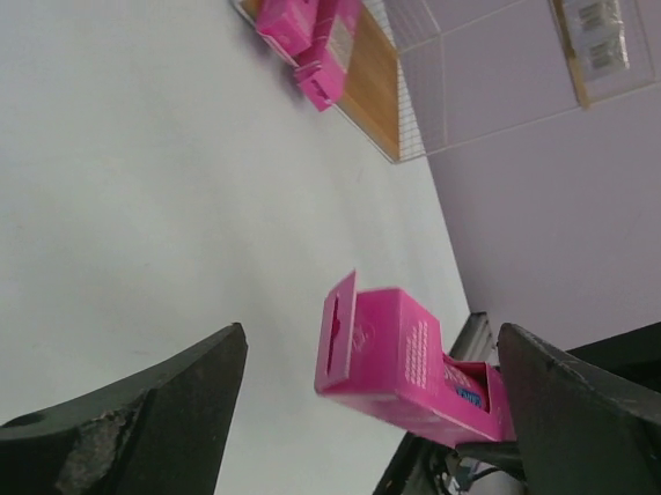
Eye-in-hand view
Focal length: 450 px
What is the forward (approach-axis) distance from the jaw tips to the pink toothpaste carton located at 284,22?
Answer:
The gripper's remaining advance to be level with the pink toothpaste carton located at 284,22 is 332 mm.
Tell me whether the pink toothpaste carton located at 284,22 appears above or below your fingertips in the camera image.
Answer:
In the camera image, the pink toothpaste carton located at 284,22 is above the fingertips.
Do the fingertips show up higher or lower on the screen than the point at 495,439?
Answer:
The fingertips are higher in the picture.
